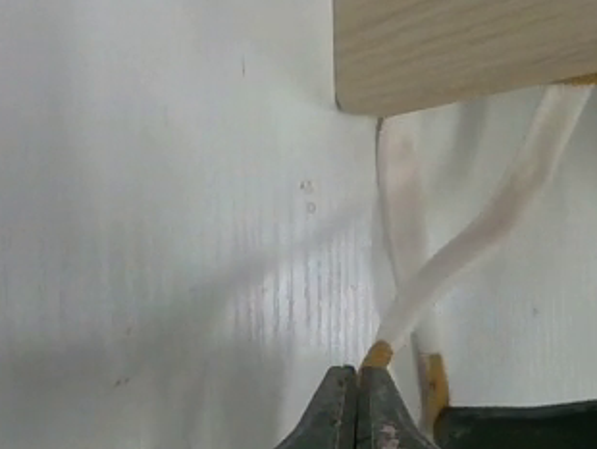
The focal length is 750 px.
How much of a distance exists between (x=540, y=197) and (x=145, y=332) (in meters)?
0.148

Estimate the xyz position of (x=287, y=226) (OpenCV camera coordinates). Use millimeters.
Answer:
(-2, 1, 190)

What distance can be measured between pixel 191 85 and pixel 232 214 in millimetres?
31

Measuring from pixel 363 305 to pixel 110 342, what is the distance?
0.072 m

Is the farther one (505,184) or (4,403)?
(505,184)

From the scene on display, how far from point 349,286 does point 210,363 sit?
0.151 feet

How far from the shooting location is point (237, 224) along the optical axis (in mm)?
182

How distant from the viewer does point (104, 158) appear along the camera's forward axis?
163 mm

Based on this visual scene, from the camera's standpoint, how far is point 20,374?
150 millimetres

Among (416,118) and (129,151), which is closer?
(129,151)

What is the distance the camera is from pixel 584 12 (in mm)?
145

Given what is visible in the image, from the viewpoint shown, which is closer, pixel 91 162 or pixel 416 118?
pixel 91 162

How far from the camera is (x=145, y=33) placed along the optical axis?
0.170 metres

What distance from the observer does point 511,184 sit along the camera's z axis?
238 millimetres

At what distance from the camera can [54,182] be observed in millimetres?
156

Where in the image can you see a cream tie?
(482, 237)

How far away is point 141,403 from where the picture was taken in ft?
0.539

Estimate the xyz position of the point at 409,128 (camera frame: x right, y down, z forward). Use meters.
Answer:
(0.032, -0.028, 0.217)
